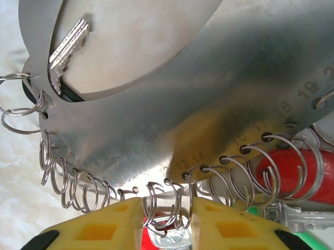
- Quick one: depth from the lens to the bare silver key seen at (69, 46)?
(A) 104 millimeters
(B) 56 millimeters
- (A)
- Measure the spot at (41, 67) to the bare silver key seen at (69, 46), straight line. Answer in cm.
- 2.2 centimeters.
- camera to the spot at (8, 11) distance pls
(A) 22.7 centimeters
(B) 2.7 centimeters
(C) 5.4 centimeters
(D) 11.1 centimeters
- (D)
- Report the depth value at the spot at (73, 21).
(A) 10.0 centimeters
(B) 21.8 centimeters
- (A)
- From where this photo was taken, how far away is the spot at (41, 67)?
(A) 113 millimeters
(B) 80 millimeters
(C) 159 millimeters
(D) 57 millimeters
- (A)
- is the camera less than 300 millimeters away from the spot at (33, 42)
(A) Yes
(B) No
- (A)
